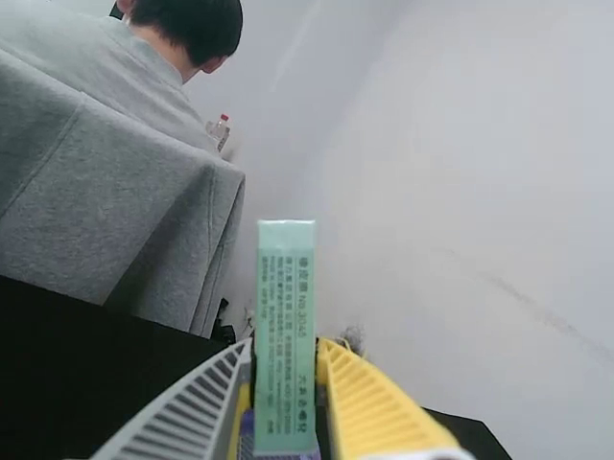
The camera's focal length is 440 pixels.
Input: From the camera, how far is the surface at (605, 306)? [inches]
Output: Approx. 26.5 in
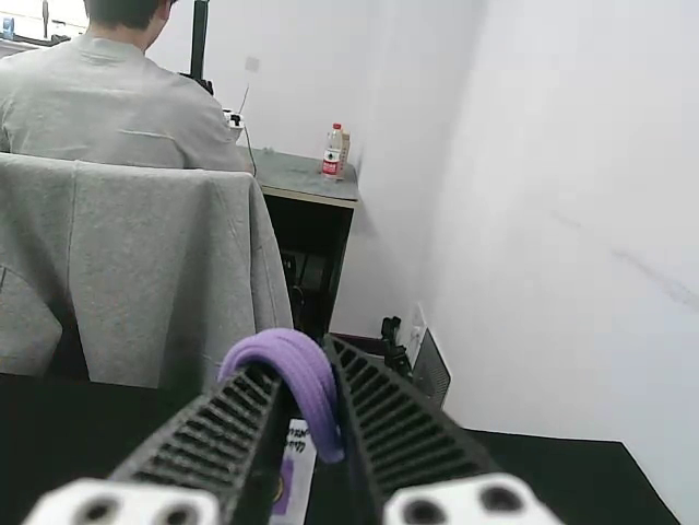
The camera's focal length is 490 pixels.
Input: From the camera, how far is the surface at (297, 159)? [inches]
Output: Approx. 79.0 in
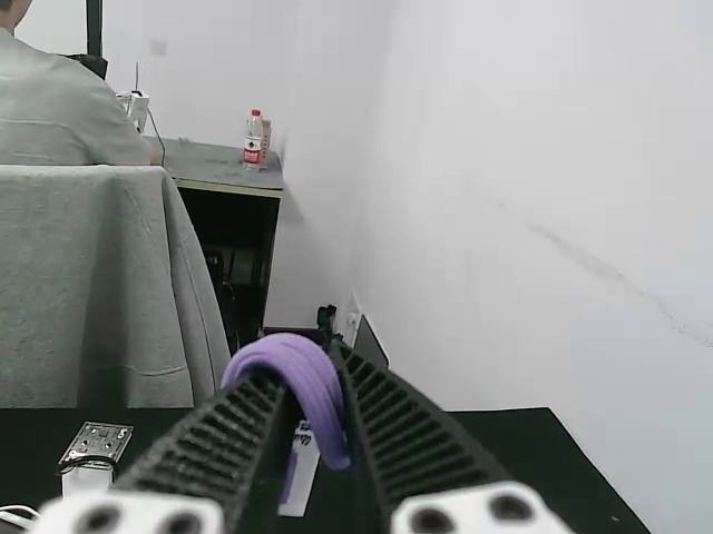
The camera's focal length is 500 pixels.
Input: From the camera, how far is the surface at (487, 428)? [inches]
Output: Approx. 25.7 in
